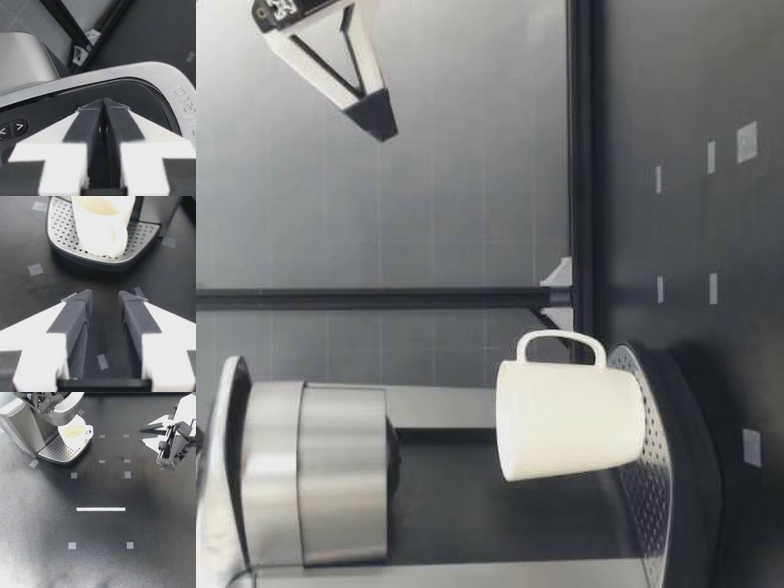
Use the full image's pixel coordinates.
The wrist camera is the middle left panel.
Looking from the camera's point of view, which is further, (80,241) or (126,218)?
(80,241)

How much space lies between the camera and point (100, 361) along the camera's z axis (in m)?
0.338

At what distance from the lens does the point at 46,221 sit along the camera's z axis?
1.341ft

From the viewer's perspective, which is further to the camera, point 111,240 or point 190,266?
point 190,266

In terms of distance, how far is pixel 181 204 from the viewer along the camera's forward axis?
48.5 centimetres

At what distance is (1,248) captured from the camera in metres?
0.418

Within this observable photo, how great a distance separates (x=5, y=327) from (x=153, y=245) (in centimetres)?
26.4

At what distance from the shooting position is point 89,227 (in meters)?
0.324

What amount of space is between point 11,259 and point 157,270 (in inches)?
9.02

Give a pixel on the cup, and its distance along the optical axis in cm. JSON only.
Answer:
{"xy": [100, 225], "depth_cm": 31.4}

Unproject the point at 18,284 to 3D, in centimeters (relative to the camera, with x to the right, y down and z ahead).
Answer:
(-11.7, -1.4, 38.7)

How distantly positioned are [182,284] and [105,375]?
18.5 centimetres

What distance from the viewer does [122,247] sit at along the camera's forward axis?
0.327 metres

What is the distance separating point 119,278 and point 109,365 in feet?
0.442

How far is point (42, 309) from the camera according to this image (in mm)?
369

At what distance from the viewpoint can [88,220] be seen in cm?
31.4

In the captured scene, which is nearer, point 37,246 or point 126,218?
point 126,218

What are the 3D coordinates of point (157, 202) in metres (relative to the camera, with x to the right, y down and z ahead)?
(0.087, -0.134, 0.380)
